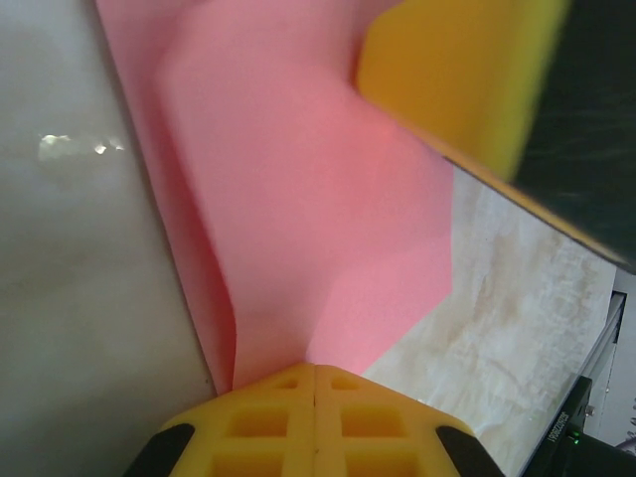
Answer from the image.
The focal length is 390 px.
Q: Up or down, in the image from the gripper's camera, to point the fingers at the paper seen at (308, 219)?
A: Up.
